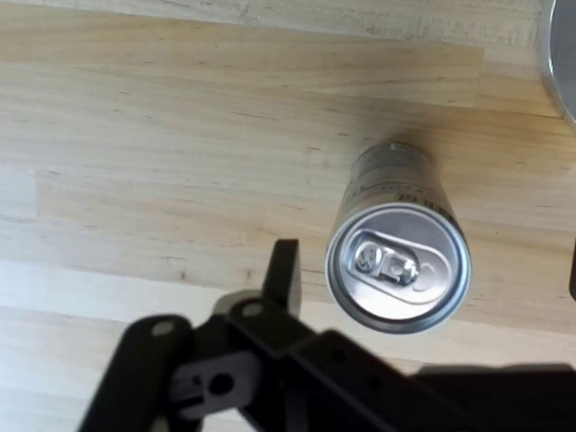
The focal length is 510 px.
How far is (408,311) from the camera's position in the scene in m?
0.185

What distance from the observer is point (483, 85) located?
27.6 cm

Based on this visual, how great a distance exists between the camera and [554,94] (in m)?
0.259

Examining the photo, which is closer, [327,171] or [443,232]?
[443,232]

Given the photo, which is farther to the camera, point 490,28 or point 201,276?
point 201,276

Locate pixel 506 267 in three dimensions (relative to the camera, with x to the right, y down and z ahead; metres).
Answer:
(0.136, 0.032, 0.304)

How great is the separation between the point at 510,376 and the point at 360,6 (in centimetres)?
23.7

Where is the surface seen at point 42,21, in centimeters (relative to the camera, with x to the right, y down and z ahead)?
(-14.5, -11.6, 31.5)

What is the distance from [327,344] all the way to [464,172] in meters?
0.226

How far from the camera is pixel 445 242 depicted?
177 millimetres

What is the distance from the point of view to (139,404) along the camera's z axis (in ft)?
0.290

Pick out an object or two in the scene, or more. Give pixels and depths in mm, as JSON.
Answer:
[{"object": "can", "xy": [397, 266], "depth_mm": 181}]

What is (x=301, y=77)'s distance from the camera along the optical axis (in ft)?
0.966

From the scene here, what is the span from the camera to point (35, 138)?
1.109ft

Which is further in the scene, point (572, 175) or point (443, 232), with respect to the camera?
point (572, 175)

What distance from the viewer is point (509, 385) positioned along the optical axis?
0.089 metres

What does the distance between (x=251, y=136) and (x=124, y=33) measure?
95mm

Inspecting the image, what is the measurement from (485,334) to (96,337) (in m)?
0.267
